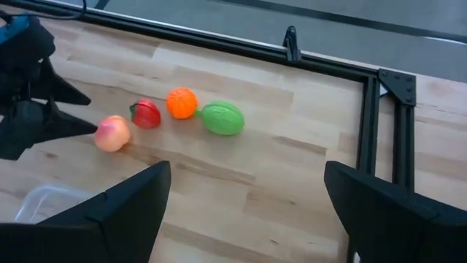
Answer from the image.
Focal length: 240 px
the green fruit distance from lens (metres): 0.364
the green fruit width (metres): 0.065
